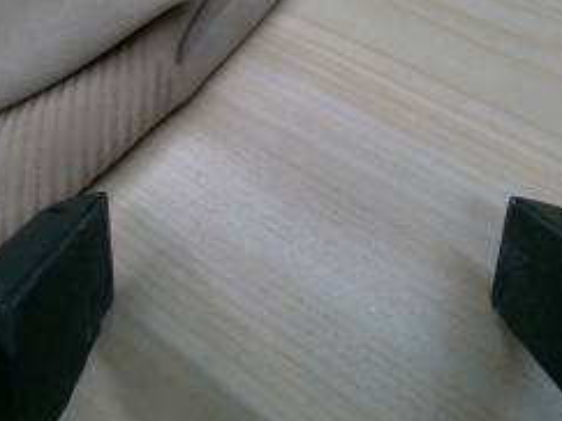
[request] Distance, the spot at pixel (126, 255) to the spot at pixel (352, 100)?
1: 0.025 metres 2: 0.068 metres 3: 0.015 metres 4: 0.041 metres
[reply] 2
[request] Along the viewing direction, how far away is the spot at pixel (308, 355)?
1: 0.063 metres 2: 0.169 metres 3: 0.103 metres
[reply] 3
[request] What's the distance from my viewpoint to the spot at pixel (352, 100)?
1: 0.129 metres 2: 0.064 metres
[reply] 1
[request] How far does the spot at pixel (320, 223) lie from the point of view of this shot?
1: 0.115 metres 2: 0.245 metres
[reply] 1
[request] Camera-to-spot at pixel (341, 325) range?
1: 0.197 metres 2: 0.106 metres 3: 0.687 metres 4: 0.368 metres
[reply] 2
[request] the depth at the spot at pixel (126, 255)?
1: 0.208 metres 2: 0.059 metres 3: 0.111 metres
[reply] 3
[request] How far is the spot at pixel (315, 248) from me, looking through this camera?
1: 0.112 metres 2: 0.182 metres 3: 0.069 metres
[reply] 1
